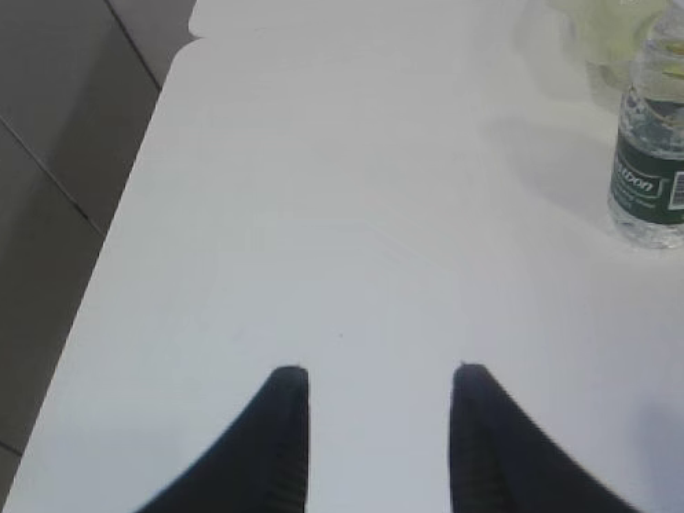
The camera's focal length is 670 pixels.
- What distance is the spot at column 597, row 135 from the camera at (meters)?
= 0.471
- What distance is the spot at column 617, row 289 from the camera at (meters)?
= 0.398
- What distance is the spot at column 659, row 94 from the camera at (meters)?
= 0.325
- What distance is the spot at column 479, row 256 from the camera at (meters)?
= 0.434
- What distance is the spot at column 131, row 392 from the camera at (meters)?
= 0.437
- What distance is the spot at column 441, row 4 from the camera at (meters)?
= 0.600
